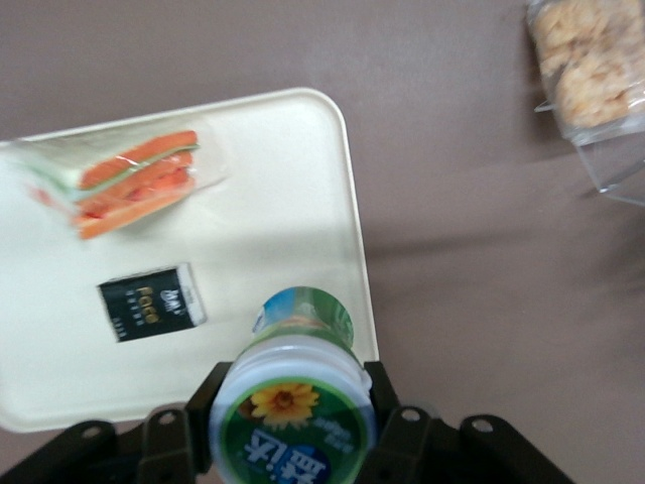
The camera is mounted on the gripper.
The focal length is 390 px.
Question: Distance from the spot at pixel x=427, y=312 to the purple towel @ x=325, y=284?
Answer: There isn't a purple towel in this view.

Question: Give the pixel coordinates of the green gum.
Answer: x=294, y=403

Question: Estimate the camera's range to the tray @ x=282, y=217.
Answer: 12.9 inches from the camera.

